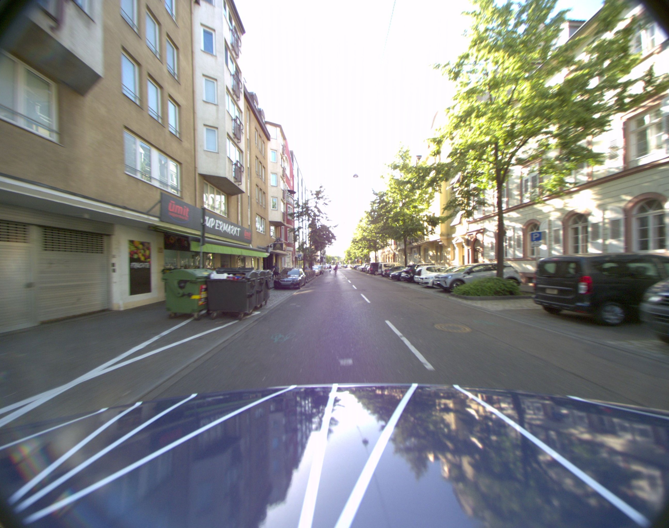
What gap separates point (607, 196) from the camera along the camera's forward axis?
419 inches

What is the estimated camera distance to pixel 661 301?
4.02 meters

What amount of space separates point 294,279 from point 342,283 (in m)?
7.05

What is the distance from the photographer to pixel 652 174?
9.11 metres

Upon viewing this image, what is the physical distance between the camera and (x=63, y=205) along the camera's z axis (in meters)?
5.41

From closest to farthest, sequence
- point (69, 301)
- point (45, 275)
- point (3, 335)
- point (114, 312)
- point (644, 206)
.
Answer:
point (3, 335)
point (45, 275)
point (69, 301)
point (114, 312)
point (644, 206)

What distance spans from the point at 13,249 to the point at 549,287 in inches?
545

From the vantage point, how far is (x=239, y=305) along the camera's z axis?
676 cm

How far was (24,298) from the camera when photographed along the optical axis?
19.2 feet

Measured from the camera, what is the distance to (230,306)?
675 centimetres

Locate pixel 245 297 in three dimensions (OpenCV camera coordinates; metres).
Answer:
(-2.62, 0.90, 6.80)

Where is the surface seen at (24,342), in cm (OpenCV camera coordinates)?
(-700, 169, 527)

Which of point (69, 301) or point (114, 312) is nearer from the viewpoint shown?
point (69, 301)

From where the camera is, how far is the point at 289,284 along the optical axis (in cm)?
1569

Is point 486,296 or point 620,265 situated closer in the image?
point 620,265

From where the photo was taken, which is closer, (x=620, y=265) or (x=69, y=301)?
(x=620, y=265)

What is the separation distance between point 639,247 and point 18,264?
69.1 feet

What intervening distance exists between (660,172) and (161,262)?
65.5ft

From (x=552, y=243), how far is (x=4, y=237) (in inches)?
851

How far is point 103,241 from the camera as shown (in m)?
7.95

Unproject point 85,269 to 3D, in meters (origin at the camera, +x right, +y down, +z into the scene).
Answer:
(-7.84, 0.08, 7.36)

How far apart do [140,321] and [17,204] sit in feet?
12.3

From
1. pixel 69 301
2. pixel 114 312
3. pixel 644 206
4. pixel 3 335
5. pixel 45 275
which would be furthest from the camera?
pixel 644 206
